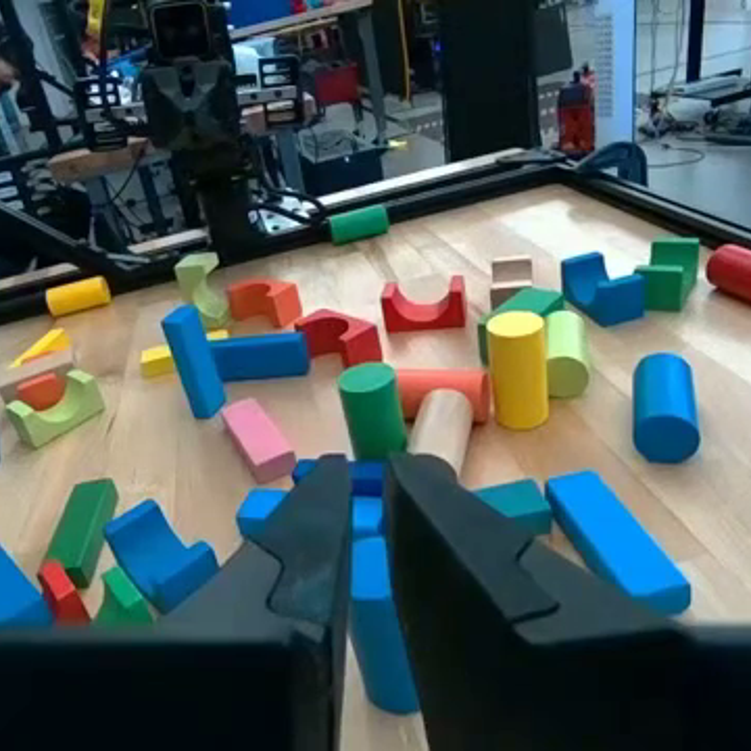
### I want to know how far the red block @ x=407, y=316 is from the camera.
a. 28.6 in
b. 13.7 in
c. 19.8 in
d. 9.5 in
c.

### left or right of the gripper, the red block @ x=407, y=316?
a. left
b. right
b.

